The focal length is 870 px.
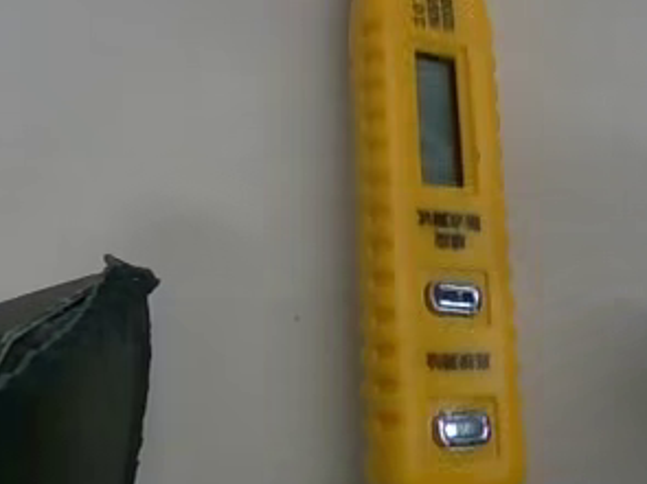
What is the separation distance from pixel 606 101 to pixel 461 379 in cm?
4.6

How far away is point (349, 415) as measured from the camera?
0.345ft

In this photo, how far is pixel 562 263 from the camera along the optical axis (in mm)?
110

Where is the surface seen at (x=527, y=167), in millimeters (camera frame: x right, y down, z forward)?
(28, -10, 115)

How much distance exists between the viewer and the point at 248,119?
0.12m

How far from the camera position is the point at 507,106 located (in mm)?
118

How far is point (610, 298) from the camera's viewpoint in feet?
0.35

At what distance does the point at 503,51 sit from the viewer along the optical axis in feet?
0.39

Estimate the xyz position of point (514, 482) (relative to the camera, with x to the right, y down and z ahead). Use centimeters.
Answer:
(2.3, 2.9, 10.0)

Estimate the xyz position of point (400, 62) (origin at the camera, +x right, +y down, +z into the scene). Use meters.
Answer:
(0.010, -0.023, 0.109)

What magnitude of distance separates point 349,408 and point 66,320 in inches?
1.57

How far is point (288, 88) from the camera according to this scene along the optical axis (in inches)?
4.54

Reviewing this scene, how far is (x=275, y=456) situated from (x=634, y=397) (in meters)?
0.04

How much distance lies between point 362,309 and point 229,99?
3.4cm

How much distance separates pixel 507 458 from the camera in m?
0.10

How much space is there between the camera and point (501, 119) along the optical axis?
117 mm

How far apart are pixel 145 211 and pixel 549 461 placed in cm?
6.0

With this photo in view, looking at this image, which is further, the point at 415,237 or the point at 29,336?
the point at 415,237

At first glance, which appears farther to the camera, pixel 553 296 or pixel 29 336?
pixel 553 296

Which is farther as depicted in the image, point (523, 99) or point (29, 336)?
point (523, 99)
